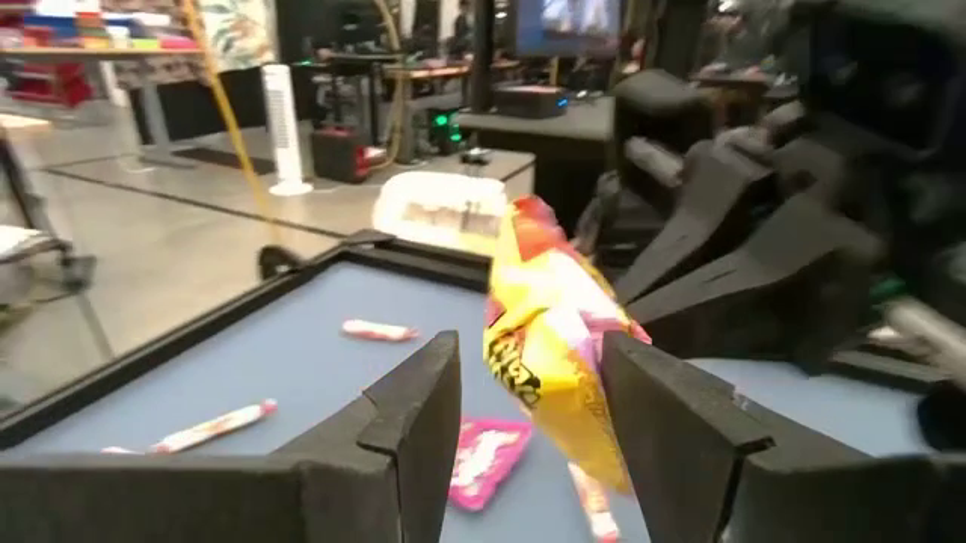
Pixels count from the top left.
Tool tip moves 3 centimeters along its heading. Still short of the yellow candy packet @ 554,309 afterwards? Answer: no
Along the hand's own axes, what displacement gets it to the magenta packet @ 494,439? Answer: left 0.5 centimeters, down 19.3 centimeters, forward 21.7 centimeters
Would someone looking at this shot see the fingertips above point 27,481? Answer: yes
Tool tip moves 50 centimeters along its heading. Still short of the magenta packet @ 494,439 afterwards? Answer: no
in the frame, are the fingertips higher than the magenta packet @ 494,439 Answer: yes
